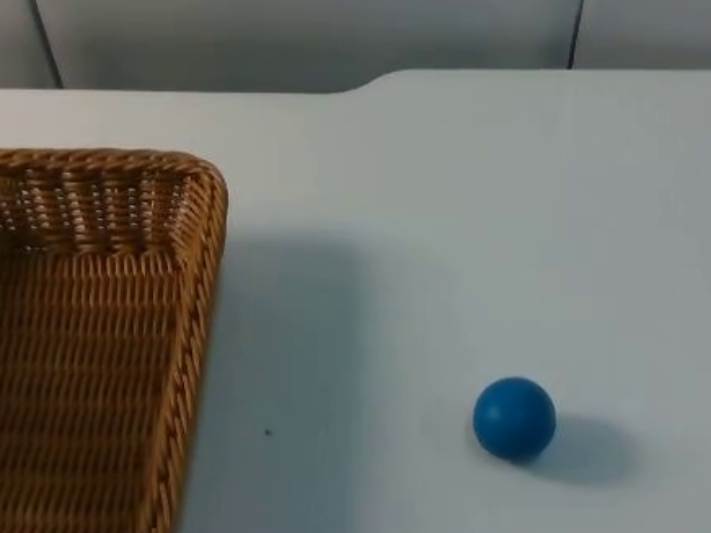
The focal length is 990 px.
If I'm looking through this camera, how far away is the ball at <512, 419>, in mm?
About 500 mm.
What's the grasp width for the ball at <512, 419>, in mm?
43 mm or so.
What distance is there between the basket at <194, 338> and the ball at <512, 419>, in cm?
About 16.6 cm apart.
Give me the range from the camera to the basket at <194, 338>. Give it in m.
Close to 0.503 m.
